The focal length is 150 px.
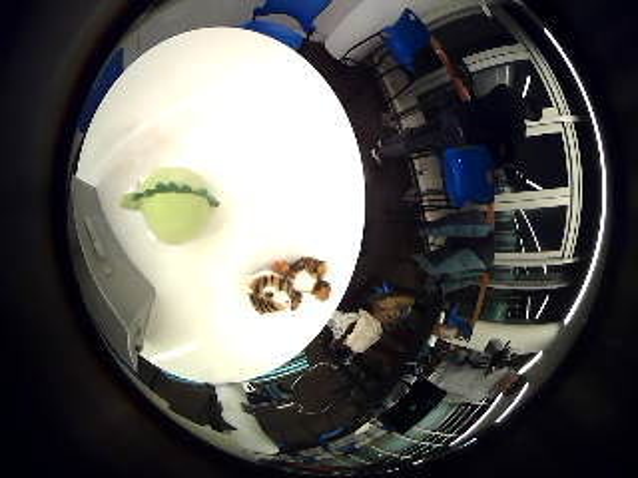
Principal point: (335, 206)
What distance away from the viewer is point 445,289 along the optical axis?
101.9 cm

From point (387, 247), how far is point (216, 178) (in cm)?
172.1

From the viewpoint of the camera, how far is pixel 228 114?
0.249 meters

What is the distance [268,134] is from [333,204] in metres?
0.237

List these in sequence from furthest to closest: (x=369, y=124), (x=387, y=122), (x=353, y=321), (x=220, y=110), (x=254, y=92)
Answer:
(x=387, y=122) > (x=369, y=124) > (x=353, y=321) > (x=254, y=92) > (x=220, y=110)

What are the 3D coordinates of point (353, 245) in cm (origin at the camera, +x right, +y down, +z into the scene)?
(4.3, 12.9, 41.7)

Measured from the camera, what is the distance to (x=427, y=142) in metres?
1.121

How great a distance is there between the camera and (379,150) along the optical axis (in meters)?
1.669

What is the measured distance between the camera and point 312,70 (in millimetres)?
378

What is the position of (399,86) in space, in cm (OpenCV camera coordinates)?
(101.5, -192.3, 196.1)

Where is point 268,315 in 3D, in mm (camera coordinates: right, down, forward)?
(-163, 263, 265)

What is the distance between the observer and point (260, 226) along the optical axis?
284 millimetres

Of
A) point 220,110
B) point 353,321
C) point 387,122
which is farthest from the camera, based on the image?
point 387,122

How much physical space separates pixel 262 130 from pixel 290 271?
31.5 centimetres

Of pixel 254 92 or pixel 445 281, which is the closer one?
pixel 254 92

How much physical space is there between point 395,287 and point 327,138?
126.3 centimetres

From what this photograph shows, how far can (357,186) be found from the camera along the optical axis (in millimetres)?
443

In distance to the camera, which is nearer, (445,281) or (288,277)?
(288,277)

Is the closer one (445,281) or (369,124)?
(445,281)

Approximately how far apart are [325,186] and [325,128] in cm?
16.8

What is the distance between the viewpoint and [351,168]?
43.4cm

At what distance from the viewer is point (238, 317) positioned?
227 mm

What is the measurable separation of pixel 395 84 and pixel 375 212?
2202 mm
